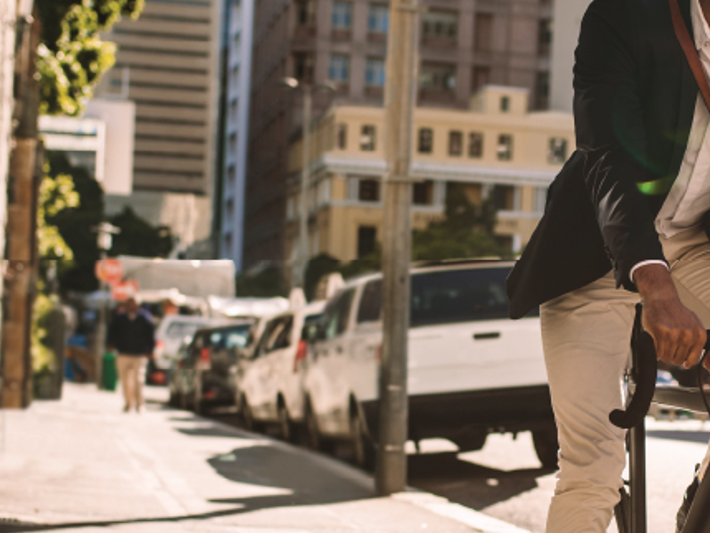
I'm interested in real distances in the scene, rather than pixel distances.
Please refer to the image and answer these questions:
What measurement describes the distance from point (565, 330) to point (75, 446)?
12.3 metres

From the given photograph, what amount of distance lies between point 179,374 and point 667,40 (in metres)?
27.0

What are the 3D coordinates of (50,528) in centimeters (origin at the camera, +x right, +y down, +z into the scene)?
(-146, 126, 869)

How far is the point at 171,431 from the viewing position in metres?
19.7

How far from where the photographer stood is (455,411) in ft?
41.5

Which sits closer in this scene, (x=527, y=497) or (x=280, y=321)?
(x=527, y=497)

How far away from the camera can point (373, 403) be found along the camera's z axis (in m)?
13.4

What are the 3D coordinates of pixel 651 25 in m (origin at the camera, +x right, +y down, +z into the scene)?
(0.63, -0.51, 3.70)

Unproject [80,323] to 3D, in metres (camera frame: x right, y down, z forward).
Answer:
(-11.97, 2.50, 78.91)

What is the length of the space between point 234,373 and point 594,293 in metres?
22.9

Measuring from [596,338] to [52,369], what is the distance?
26261 mm

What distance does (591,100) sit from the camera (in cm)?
368

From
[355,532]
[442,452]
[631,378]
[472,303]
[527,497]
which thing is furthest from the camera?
[442,452]

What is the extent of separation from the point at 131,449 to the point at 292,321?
3831 mm

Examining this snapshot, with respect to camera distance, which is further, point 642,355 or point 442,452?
point 442,452

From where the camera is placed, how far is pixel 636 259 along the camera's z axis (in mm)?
3355

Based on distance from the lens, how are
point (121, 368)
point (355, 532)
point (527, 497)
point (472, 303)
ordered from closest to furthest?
1. point (355, 532)
2. point (527, 497)
3. point (472, 303)
4. point (121, 368)

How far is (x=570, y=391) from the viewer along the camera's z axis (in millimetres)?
3767

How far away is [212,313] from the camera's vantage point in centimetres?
4581

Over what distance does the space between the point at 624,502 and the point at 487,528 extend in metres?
5.65

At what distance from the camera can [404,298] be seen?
12051mm

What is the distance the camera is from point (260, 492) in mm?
11443

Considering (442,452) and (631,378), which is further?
(442,452)
